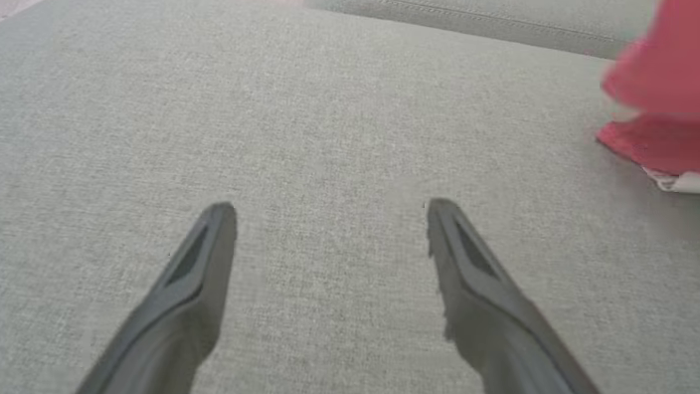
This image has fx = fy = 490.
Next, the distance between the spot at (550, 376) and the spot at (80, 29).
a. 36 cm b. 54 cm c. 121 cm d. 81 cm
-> a
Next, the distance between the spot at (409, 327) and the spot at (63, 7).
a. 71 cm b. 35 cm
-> b
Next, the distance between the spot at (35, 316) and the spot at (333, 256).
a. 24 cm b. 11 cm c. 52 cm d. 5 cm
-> b
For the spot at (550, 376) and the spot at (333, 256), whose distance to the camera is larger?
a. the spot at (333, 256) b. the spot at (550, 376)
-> a
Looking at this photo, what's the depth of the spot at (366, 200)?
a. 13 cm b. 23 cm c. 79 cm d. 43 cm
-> b
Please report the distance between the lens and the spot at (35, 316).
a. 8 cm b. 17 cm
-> b
